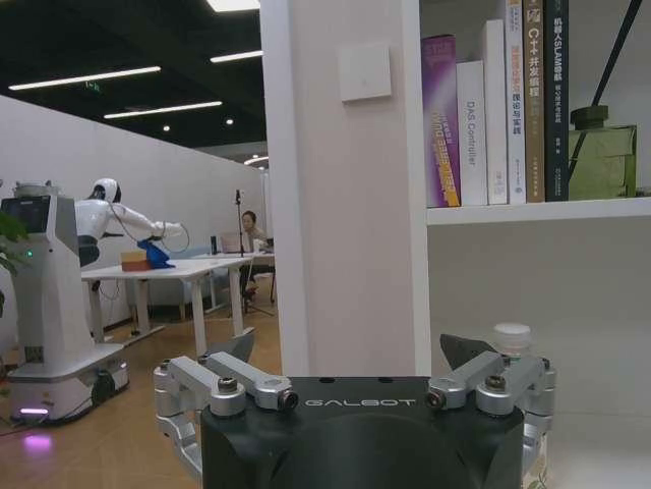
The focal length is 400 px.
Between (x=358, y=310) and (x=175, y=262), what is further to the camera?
(x=175, y=262)

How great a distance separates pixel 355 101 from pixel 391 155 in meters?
0.112

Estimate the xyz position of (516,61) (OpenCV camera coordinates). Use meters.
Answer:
(0.218, -0.214, 0.453)

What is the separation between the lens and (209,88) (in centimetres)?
634.8

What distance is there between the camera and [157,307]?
4453 mm

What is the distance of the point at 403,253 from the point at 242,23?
19.625 feet

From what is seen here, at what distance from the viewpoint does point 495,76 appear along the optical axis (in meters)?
0.460

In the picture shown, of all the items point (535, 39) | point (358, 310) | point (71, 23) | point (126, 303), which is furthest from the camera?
point (71, 23)

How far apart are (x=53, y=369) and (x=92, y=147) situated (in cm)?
260.9

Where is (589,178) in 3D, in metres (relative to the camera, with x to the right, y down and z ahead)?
(0.337, -0.090, 0.507)

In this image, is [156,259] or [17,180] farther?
[17,180]

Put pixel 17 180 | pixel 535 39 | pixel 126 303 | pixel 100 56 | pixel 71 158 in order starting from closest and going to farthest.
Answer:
pixel 535 39
pixel 17 180
pixel 71 158
pixel 126 303
pixel 100 56

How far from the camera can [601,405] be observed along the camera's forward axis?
0.643 meters

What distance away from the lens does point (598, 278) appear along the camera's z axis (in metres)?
0.625

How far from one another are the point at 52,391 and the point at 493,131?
8.274 feet

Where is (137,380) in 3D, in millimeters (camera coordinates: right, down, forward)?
(-1293, 905, 2763)

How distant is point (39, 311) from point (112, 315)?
6.554 feet

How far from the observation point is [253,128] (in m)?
6.476

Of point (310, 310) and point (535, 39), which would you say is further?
point (310, 310)

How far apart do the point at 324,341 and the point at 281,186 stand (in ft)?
0.963

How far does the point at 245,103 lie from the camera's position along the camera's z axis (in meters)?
6.681

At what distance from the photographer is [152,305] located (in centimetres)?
434.9

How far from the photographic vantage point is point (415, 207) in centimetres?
44.0
